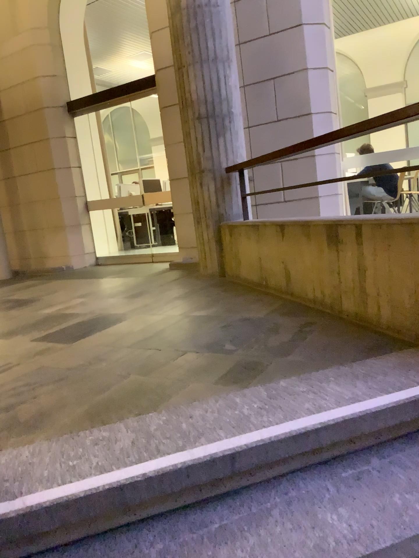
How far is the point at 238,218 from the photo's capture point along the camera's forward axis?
394 cm

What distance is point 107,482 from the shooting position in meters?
1.19

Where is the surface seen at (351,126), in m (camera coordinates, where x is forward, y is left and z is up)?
(2.15, -0.66, 0.68)

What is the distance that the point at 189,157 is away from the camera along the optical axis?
408cm

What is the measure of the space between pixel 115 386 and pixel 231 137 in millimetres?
2656

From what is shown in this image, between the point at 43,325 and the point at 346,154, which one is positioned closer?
the point at 43,325

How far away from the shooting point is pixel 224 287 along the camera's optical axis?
11.8ft

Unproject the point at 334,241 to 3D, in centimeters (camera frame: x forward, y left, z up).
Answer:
(240, -65, 16)

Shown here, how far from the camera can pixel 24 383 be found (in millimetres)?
1992

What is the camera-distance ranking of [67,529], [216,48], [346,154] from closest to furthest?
[67,529] < [216,48] < [346,154]

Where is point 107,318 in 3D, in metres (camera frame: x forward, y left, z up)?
(3.04, 0.66, -0.30)

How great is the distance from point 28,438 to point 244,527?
738 mm

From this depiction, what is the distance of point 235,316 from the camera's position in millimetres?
2709

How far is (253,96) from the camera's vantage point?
4.57m

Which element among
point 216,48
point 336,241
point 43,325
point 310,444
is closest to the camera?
point 310,444

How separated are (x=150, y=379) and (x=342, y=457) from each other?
0.79m

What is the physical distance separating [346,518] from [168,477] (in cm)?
47

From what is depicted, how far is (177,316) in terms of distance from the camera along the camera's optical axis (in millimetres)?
2871

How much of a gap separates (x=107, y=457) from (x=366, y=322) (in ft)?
4.66

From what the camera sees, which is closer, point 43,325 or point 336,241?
point 336,241

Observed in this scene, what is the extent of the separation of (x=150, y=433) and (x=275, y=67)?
12.9 ft

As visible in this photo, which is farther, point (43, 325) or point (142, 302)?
point (142, 302)

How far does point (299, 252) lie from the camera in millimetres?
2787
